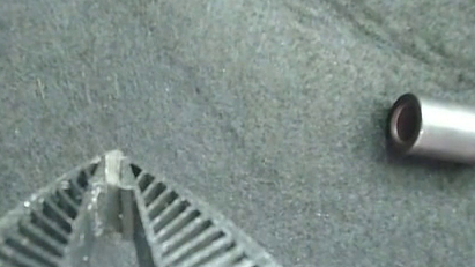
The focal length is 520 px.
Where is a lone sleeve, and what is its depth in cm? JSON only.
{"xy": [460, 132], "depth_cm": 14.4}
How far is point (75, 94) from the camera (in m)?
0.145
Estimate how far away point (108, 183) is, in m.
0.118
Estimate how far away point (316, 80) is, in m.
0.155
